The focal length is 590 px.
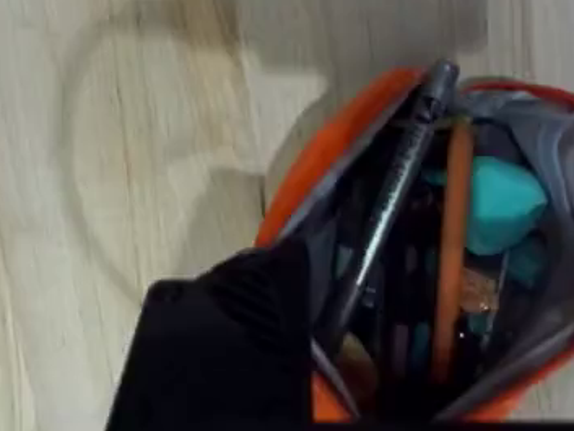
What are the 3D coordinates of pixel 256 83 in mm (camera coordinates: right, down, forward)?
(-15, -63, 285)

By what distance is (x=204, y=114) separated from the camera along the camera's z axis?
0.290 m

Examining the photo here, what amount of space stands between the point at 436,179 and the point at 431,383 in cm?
9.1

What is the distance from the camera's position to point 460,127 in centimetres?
23.6

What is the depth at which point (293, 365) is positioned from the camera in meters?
0.117

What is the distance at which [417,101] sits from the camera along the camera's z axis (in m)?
0.233

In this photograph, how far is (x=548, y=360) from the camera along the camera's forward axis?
20.7 cm

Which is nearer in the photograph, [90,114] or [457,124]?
[457,124]

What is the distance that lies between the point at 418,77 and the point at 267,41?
0.093 metres

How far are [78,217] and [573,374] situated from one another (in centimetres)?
26.5

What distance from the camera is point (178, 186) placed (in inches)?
11.73

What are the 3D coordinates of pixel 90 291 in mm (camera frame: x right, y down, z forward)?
(-102, 40, 312)

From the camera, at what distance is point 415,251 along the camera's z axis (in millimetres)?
255

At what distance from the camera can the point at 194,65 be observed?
0.286 metres

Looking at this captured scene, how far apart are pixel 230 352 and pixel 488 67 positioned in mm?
211

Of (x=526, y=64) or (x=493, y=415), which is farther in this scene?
(x=526, y=64)
